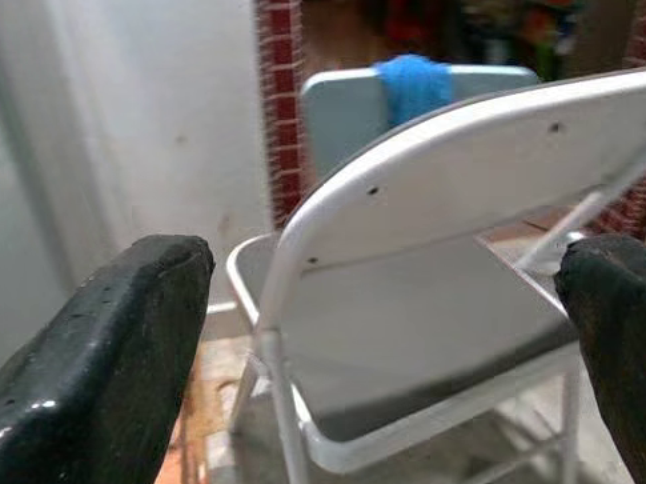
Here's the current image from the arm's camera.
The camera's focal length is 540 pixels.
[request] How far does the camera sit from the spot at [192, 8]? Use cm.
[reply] Roughly 88.2 cm.
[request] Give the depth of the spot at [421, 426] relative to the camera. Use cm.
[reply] I'd estimate 58.8 cm.
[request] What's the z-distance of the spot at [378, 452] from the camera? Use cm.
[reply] About 58.0 cm.
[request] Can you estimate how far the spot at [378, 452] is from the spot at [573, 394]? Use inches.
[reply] About 14.2 in apart.
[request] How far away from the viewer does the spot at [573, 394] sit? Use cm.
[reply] Estimated at 77.4 cm.
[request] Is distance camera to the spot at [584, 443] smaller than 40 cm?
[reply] No
